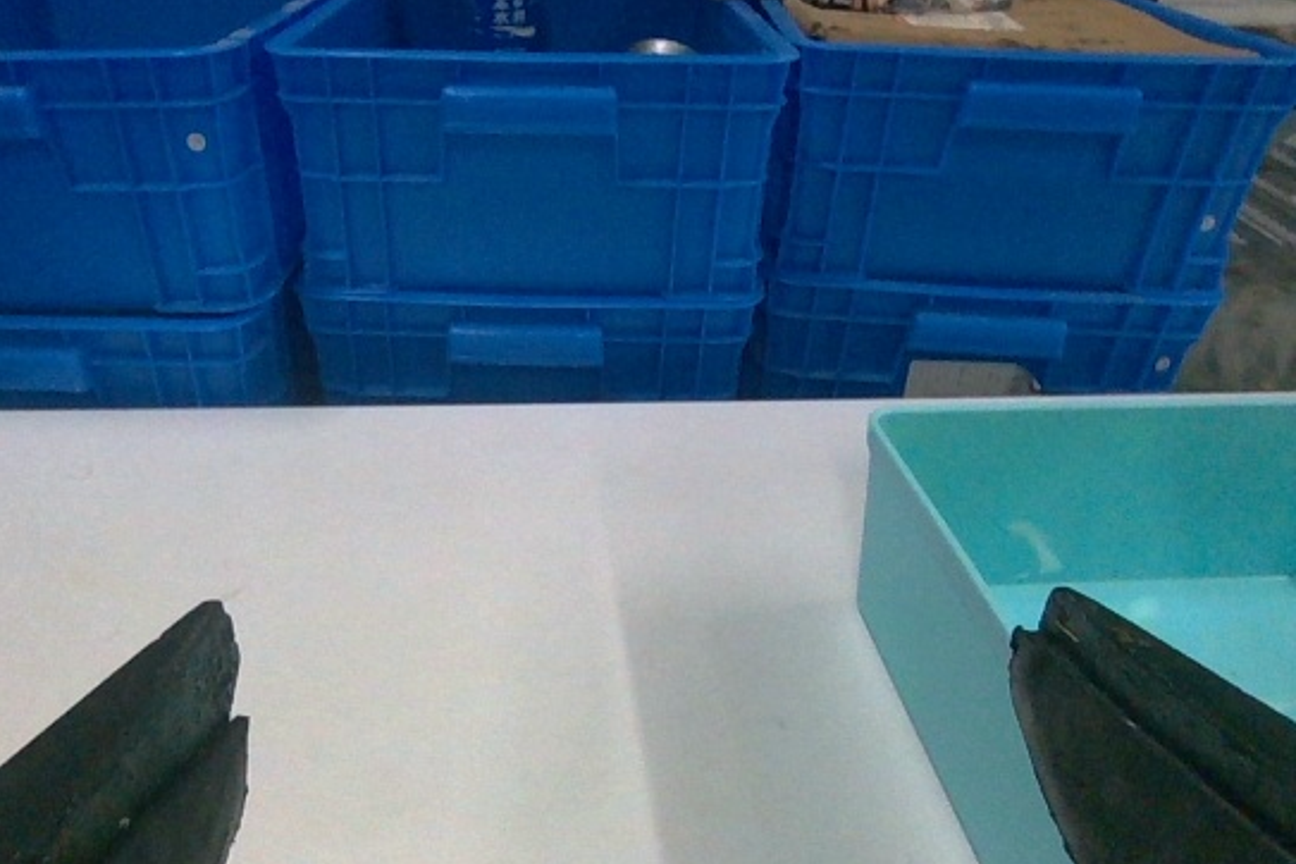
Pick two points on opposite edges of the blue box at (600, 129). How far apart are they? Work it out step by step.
Real size ≈ 28.9 cm
Endpoints: (295, 133), (772, 128)
Apparent size = sqrt((772 - 295)^2 + (133 - 128)^2) = 477 px
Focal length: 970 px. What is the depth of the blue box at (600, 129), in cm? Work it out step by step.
Depth = focal length * real size / apparent size = 970 * 28.9 / 477 = 58.8 cm
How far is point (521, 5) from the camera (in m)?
0.856
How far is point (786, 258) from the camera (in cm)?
67.0
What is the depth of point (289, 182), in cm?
62.9
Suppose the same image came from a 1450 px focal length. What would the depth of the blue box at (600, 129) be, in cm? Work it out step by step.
Depth = focal length * real size / apparent size = 1450 * 28.9 / 477 = 87.9 cm
